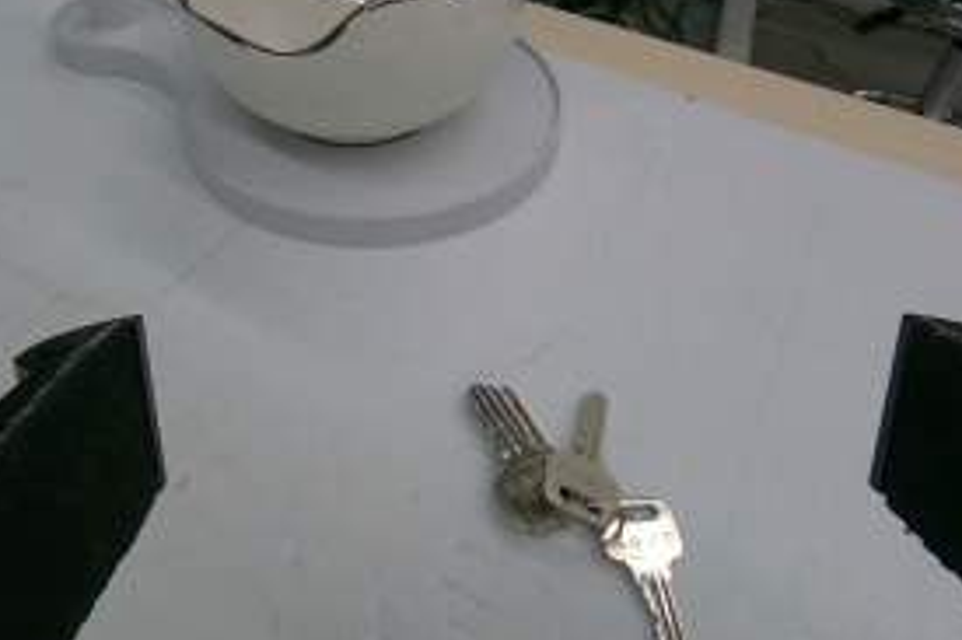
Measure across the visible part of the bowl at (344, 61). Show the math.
Real span ≈ 11.7 cm
Edges: (187, 19), (515, 19)
Apparent span = 515 - 187 = 328 px
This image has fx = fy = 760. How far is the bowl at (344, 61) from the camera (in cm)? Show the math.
Depth = focal length * real span / apparent span = 760 * 11.7 / 328 = 27.1 cm
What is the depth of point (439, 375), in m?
0.26
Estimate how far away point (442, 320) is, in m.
0.27
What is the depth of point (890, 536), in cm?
22.5
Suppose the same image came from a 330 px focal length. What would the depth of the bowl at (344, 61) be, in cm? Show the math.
Depth = focal length * real span / apparent span = 330 * 11.7 / 328 = 11.8 cm
